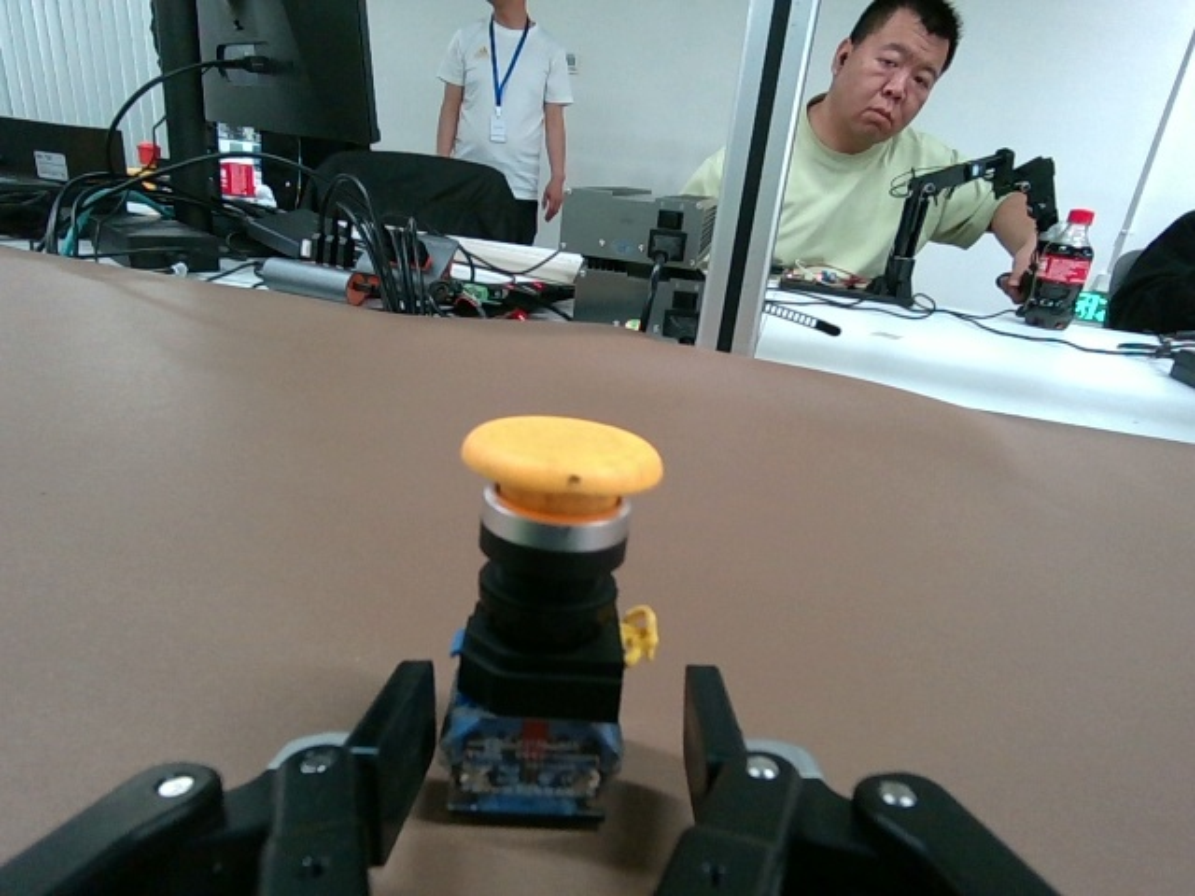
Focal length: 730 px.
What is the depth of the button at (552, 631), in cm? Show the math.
Physical span ~ 7.7 cm
Endpoints: (540, 817), (568, 418)
Apparent span = sqrt((568 - 540)**2 + (817 - 418)**2) = 400 px
Distance from the camera = focal length * physical span / apparent span = 730 * 7.7 / 400 = 14.1 cm
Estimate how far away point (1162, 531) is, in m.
0.330
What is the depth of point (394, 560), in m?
0.235
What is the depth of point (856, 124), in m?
1.356
